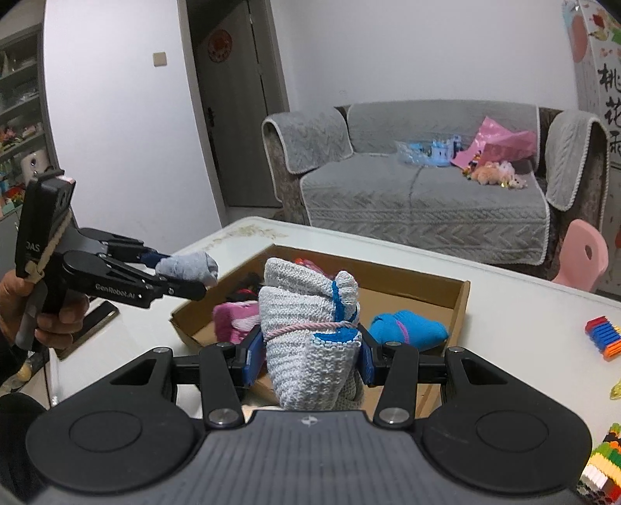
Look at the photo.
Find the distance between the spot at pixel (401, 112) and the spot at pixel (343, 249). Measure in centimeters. 134.6 cm
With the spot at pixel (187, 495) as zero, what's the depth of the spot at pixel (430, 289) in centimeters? 32.1 cm
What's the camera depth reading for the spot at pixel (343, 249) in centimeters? 54.6 cm
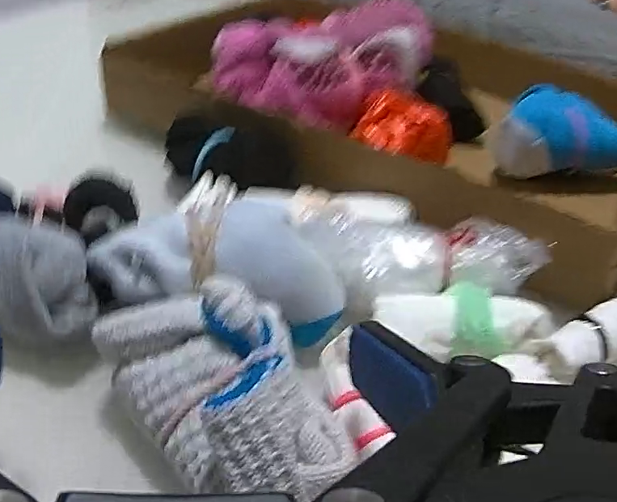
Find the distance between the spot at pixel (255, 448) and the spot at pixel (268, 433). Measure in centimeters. 0.5 cm
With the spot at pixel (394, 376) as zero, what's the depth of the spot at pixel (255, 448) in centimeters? 3.9 cm
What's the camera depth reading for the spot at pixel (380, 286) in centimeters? 22.1 cm
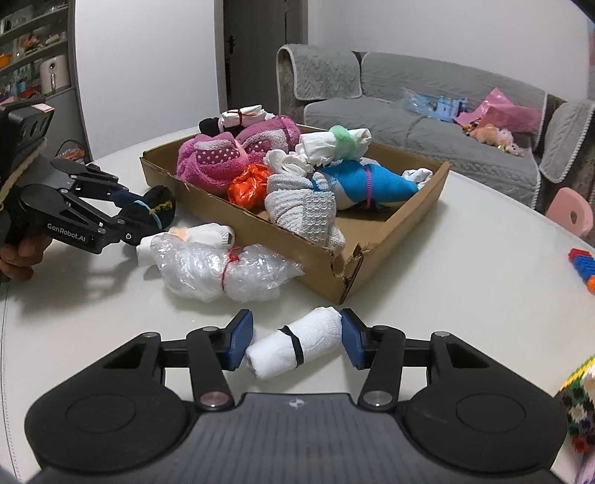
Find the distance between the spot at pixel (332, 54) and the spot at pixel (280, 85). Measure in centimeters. 36.7 cm
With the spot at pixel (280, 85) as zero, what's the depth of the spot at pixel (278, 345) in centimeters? -125.6 cm
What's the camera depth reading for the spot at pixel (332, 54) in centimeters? 130.6 cm
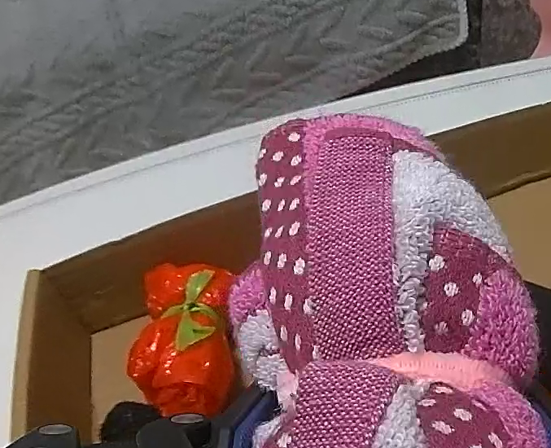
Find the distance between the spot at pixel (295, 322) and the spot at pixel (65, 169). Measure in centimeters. 103.4 cm
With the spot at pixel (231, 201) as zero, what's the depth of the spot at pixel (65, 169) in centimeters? 78.2 cm
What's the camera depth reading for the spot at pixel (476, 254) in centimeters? 11.3 cm
